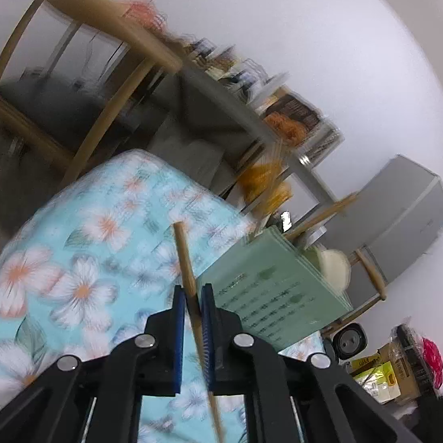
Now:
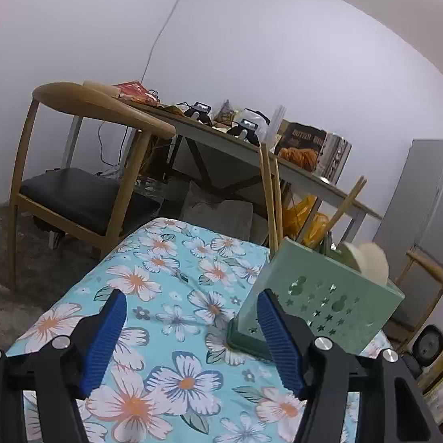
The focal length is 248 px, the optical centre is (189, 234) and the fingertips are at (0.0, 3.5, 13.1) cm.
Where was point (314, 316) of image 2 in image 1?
[270, 302]
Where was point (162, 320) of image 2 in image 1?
[130, 275]
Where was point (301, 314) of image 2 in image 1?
[260, 297]
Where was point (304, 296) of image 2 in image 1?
[269, 282]
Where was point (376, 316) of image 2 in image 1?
[321, 317]
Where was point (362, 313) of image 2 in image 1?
[312, 311]
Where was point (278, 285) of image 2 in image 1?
[251, 267]
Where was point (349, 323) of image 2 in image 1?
[298, 316]
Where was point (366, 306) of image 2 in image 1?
[317, 306]
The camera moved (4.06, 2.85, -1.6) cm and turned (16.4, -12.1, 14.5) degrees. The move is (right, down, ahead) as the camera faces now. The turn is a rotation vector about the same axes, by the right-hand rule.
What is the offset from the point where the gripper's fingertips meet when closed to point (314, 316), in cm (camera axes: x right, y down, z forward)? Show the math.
Same point in image 1: (270, 302)
Lens distortion: too large to triangulate
Depth by eye ~ 23.6 cm
Right of the camera ~ 13.7 cm
Down from the camera ~ 9.0 cm
Offset = (right, down, depth) - fingertips = (13.7, 9.0, 23.6) - (0.0, 3.5, 13.1) = (13.7, 5.5, 10.5) cm
Is that point where the fingertips would close? no
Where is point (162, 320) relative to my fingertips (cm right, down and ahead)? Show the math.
Same point in image 1: (130, 275)
Lens distortion: small
With the camera's turn undone = (130, 275) rotated by (-16.4, 12.1, -14.5) degrees = (203, 360)
Disparity in x = 203 - 162 = 41 px
Pixels from centre = 203 - 189 = 14 px
Depth = (focal length * move right - pixels from centre * move ahead) / disparity = (248 * 4.06 - 14 * (-1.6)) / 41 = (1006.88 - (-22.4)) / 41 = 1029.28 / 41 = 25.1 cm
Right of the camera ~ -2.8 cm
Down from the camera ~ 9.1 cm
Offset = (right, down, depth) - fingertips = (-2.8, 9.1, 25.1) - (0.0, 3.5, 13.1) = (-2.8, 5.6, 12.0) cm
Is that point where the fingertips would close? no
